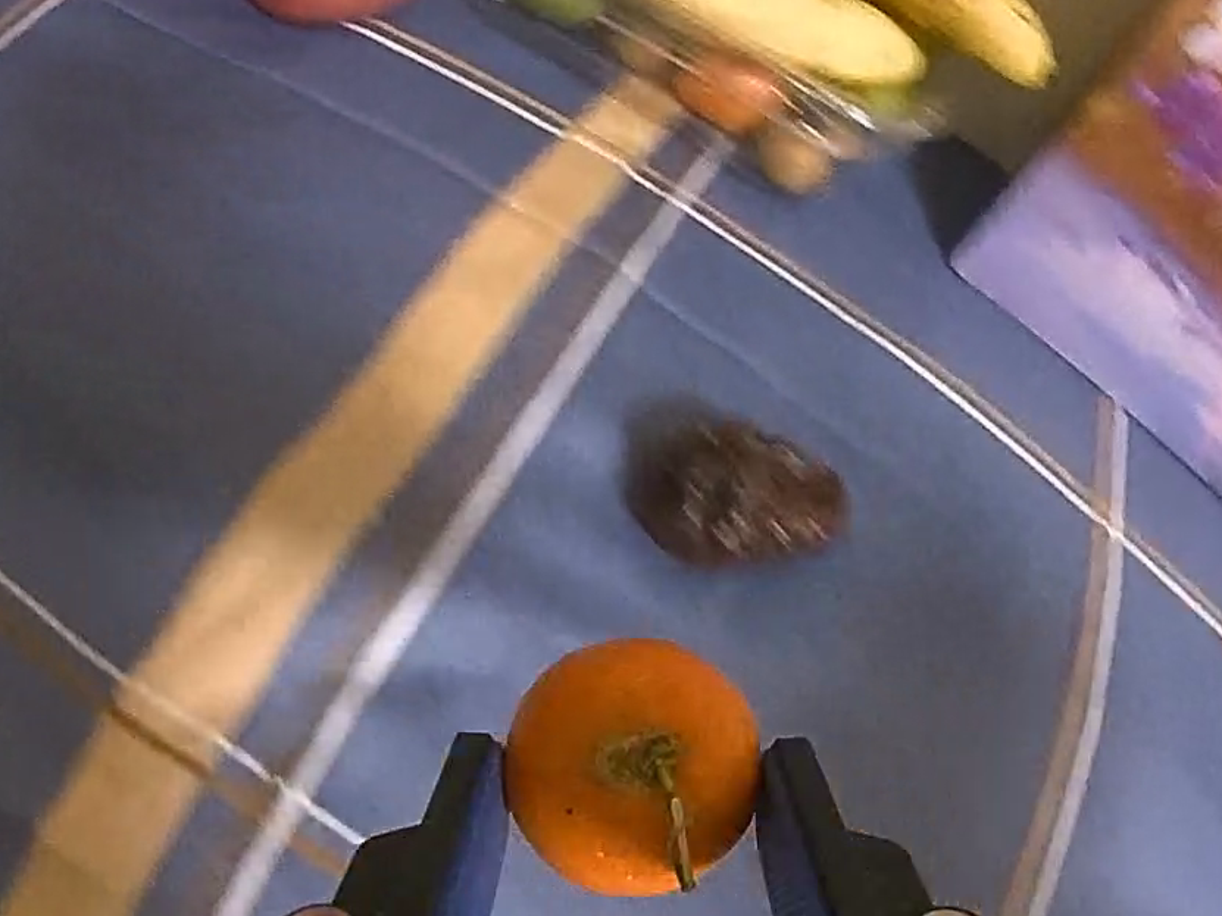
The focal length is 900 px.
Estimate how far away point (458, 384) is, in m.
0.23
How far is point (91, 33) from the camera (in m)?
0.24
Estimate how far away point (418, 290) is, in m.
0.24
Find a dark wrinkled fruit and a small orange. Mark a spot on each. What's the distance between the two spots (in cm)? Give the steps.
Dark wrinkled fruit: at (724, 490), depth ≈ 22.1 cm
Small orange: at (634, 749), depth ≈ 10.8 cm
Offset in the image plane ≈ 4.2 cm
Depth offset = 22.1 - 10.8 = 11.3 cm
Total distance = √(offset in the image plane² + depth offset²) = √(4.2² + 11.3²) = 12.1 cm
